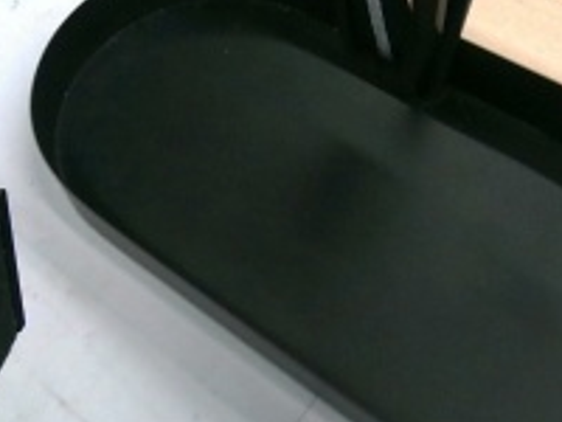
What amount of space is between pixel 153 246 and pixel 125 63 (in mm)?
100

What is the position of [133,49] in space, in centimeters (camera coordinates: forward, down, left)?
(29.7, -8.0, 7.4)

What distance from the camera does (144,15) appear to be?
0.988 ft

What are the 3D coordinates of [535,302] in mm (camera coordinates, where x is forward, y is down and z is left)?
(239, 34, -96)

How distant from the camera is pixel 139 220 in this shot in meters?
0.253

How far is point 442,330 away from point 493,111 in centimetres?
10.5

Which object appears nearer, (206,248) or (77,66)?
(206,248)

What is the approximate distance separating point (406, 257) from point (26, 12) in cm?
23.2

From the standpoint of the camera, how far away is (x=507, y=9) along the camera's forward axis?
1.115ft

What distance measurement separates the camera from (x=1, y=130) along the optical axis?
27.6 cm

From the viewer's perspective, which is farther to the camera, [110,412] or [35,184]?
[35,184]

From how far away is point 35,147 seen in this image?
0.270m

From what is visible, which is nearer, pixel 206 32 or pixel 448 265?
pixel 448 265

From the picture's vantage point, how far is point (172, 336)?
23.1 centimetres

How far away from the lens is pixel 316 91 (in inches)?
11.21

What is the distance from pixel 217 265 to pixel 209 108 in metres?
0.079

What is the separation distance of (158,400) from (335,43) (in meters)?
0.183

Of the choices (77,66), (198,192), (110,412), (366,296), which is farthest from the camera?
(77,66)

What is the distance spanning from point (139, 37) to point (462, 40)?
0.154m

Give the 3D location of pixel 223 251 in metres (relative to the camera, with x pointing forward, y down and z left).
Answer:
(0.247, 0.016, 0.024)

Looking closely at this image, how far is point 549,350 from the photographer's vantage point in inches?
9.07

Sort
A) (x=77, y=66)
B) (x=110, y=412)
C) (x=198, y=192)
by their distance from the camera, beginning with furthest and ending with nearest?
(x=77, y=66)
(x=198, y=192)
(x=110, y=412)

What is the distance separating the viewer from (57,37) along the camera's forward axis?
267mm
